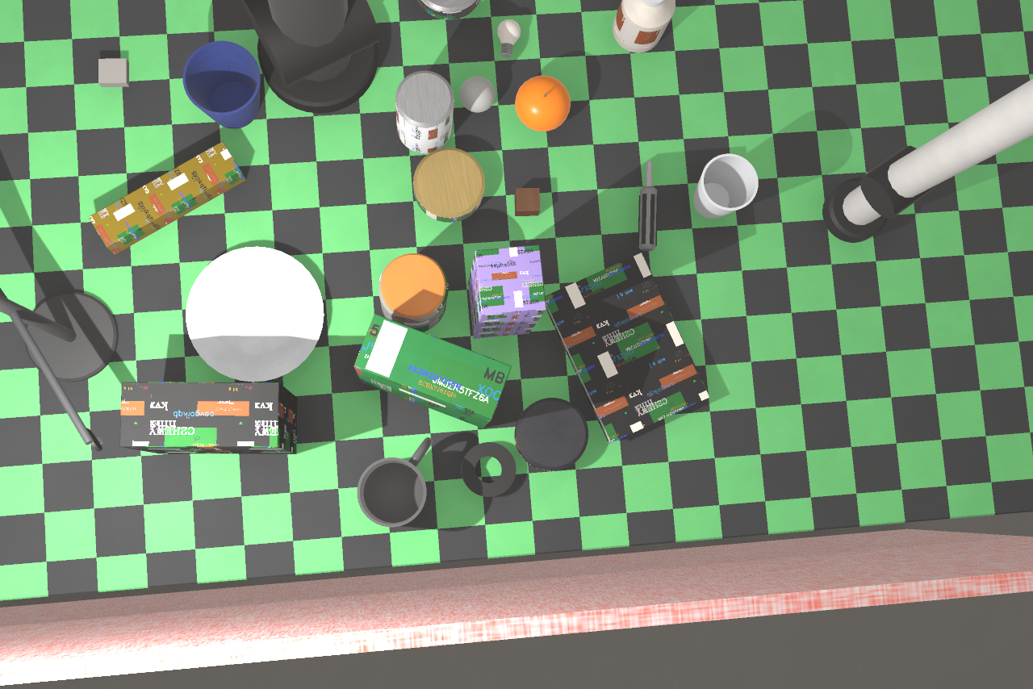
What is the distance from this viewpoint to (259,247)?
5.151ft

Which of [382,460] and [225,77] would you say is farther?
[225,77]

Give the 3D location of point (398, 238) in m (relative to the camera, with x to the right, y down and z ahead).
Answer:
(-0.142, -0.127, 1.606)

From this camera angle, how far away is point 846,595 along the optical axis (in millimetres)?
1332

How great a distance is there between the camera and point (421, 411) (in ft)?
5.20

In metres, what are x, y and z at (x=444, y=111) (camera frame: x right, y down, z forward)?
(-0.081, -0.261, 1.503)

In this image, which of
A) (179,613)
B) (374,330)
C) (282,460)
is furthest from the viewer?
(179,613)

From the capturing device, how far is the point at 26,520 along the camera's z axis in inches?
60.52

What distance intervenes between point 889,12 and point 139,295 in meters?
0.99

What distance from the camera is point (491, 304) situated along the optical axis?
1.39 metres

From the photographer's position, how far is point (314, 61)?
147.4 centimetres

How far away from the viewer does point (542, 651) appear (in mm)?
2279

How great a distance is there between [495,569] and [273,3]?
1087 mm

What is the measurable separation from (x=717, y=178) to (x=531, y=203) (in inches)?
9.08

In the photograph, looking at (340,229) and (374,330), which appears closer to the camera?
(374,330)

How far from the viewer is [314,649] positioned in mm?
1288

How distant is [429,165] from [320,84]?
0.529ft
